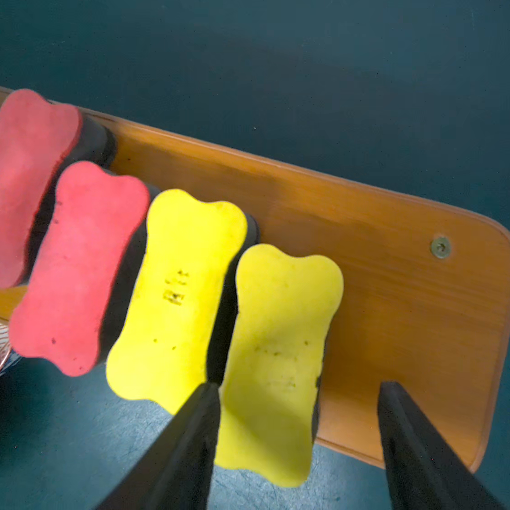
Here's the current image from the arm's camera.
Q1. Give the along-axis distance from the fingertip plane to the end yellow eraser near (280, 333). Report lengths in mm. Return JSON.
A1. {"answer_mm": 15}

